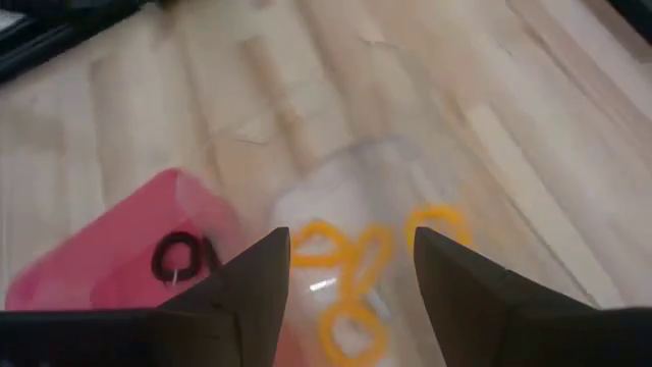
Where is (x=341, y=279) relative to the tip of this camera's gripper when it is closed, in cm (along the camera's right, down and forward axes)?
(0.5, 5.9, 16.6)

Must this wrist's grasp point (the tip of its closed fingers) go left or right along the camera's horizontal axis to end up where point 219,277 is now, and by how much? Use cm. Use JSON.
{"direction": "left", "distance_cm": 3.2}

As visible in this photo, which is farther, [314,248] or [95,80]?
[95,80]

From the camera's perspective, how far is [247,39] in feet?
1.236

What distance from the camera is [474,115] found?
0.289m

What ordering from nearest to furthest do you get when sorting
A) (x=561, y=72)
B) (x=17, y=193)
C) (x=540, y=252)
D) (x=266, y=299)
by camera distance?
(x=266, y=299) → (x=540, y=252) → (x=561, y=72) → (x=17, y=193)

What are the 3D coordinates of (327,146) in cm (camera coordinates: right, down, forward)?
(0.4, -3.8, 31.5)

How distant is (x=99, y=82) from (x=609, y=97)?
1.780 feet

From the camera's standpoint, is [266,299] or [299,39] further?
[299,39]

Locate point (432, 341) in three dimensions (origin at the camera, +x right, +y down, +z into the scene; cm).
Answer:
(8.3, 11.7, 24.9)

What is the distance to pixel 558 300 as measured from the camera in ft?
0.202

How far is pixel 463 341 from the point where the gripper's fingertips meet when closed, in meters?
0.043

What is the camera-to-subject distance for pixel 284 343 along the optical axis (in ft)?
0.896

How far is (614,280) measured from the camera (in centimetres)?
23.3

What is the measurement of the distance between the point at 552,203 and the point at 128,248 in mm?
372

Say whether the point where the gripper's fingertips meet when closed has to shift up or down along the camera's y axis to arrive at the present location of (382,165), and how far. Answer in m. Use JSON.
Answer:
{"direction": "up", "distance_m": 0.037}

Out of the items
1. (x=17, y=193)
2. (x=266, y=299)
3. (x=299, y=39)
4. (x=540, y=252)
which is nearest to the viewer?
(x=266, y=299)

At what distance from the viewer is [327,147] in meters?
0.314

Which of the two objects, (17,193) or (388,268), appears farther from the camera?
(17,193)

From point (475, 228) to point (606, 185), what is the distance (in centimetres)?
10.4

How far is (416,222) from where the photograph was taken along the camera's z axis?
10.79 inches

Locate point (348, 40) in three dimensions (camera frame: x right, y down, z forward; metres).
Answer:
(0.027, -0.152, 0.343)

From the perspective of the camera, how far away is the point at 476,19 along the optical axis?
314 mm

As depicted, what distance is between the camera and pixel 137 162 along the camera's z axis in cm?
36.5

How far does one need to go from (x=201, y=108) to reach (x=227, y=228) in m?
0.146

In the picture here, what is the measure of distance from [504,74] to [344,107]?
0.146m

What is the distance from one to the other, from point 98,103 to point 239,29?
0.200m
